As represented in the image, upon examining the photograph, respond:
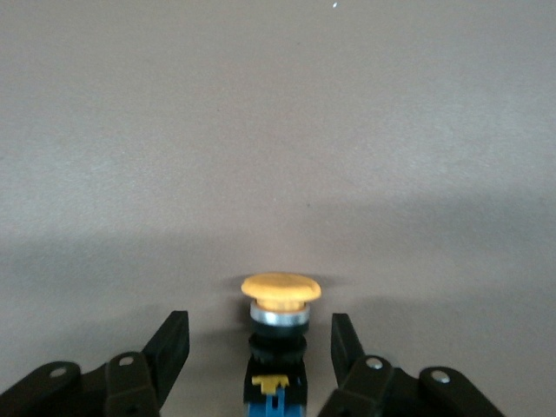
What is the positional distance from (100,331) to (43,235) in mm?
61

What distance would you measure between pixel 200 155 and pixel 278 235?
0.061 m

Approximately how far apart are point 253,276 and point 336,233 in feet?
0.166

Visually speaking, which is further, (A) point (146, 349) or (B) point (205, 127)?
(B) point (205, 127)

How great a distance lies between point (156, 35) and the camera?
0.182 m

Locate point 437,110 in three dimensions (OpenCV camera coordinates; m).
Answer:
(0.086, -0.055, 0.183)

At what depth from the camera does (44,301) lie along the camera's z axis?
184 mm

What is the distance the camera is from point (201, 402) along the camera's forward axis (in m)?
0.185

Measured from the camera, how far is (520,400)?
7.27 inches

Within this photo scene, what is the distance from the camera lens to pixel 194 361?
185 millimetres

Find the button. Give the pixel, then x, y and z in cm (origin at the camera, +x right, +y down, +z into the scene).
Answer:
[281,322], at (0.0, 5.0, 15.3)

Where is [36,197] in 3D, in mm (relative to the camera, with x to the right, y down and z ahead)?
(-134, -8, 183)

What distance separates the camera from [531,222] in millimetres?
183

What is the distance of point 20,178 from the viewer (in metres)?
0.183

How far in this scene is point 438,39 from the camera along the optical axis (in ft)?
0.597

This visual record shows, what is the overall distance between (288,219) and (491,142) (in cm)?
11.9

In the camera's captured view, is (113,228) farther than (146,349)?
Yes
